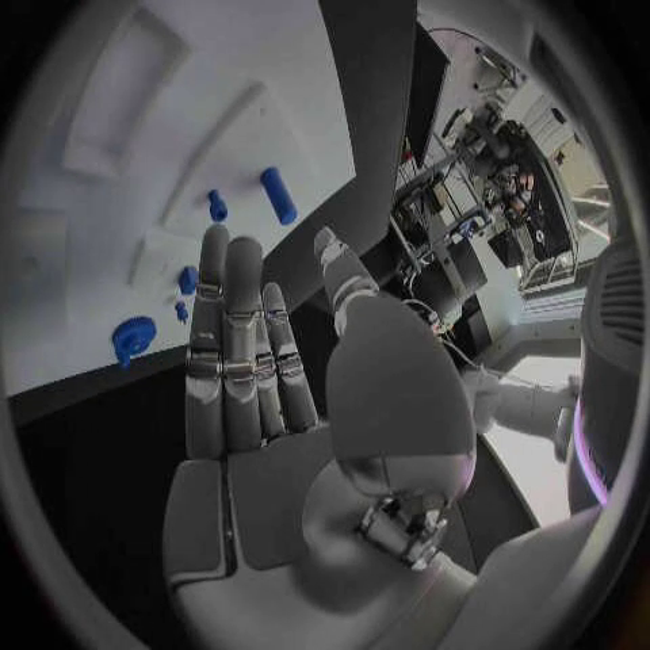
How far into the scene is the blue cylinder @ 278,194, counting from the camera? around 5.2 in
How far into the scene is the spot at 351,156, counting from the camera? around 7.2 in
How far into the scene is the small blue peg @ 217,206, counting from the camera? around 4.5 in
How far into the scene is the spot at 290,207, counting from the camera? around 5.3 in
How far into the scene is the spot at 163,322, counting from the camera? around 8.2 in
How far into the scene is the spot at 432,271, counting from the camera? around 41.3 in
